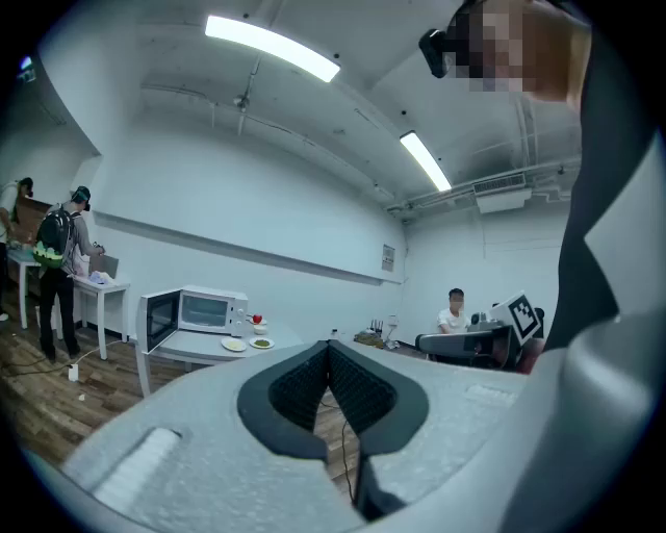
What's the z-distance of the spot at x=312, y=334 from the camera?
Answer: About 2.440 m
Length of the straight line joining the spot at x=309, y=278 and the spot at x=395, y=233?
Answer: About 2.396 m
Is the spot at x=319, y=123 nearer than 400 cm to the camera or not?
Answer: Yes
